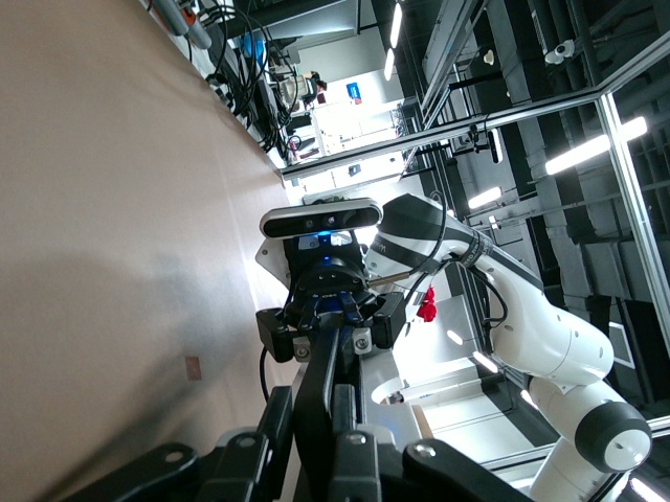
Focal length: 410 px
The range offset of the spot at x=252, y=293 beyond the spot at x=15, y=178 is 45.9 cm.
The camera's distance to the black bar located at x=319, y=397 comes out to 14.5 cm.
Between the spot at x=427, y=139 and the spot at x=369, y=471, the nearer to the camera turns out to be the spot at x=369, y=471.
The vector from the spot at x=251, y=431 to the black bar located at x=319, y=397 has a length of 2.9 cm.
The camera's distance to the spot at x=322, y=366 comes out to 16.8 cm.
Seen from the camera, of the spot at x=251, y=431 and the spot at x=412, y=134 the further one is the spot at x=412, y=134.
